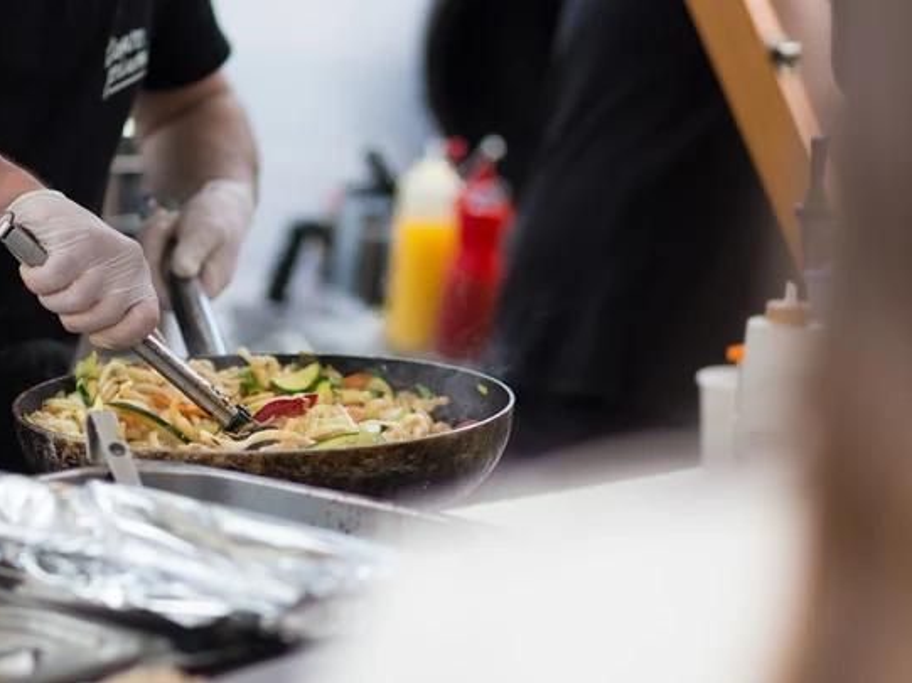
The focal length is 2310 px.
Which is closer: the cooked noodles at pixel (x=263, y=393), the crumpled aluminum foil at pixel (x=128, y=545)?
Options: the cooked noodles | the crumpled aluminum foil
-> the crumpled aluminum foil
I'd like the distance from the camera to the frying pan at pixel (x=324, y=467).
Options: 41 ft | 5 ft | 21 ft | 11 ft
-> 5 ft
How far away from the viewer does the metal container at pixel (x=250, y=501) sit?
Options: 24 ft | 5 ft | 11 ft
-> 5 ft
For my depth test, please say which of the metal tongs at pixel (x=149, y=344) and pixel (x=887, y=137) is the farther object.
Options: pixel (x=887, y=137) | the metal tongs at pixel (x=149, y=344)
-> the metal tongs at pixel (x=149, y=344)
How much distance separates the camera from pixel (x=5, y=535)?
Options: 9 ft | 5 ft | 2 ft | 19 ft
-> 5 ft
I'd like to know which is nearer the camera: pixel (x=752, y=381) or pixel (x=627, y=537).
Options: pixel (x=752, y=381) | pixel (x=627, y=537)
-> pixel (x=627, y=537)
